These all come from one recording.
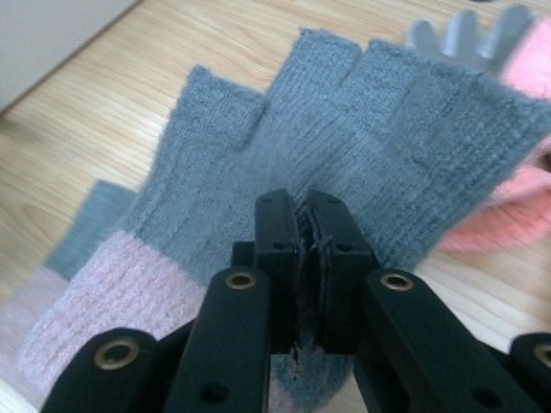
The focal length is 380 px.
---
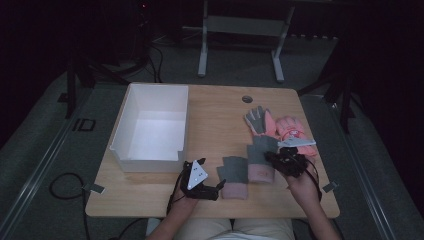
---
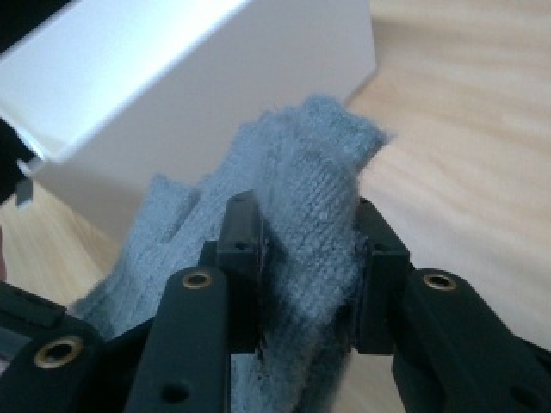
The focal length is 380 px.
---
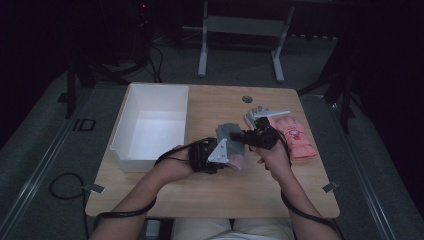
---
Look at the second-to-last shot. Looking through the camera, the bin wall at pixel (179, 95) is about 22.8 centimeters away.
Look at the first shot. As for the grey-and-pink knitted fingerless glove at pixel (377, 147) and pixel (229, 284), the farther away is the grey-and-pink knitted fingerless glove at pixel (377, 147).
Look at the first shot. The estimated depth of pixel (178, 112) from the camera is 16.2 centimeters.
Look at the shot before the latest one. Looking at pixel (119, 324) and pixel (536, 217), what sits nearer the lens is pixel (119, 324).
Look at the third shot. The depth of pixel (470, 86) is 32.3 centimeters.
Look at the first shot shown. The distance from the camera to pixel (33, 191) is 24.3 centimeters.
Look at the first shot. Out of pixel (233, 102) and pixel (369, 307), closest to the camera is pixel (369, 307).
